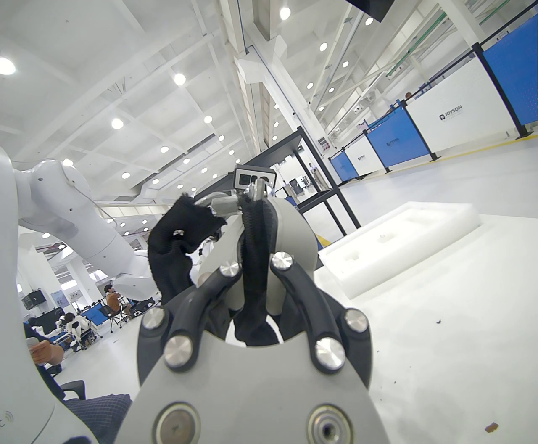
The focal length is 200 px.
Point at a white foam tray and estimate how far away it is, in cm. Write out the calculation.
Position in the image: (417, 230)
Edge pixels: (333, 276), (463, 203)
Size in pixels = sqrt((463 - 333)**2 + (276 - 203)**2) = 149 px
Actual size ~ 29.8 cm
Depth = focal length * actual size / size in pixels = 200 * 29.8 / 149 = 40.0 cm
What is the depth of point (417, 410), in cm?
17.7
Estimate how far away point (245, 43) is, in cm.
392.7
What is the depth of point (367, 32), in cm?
460.8
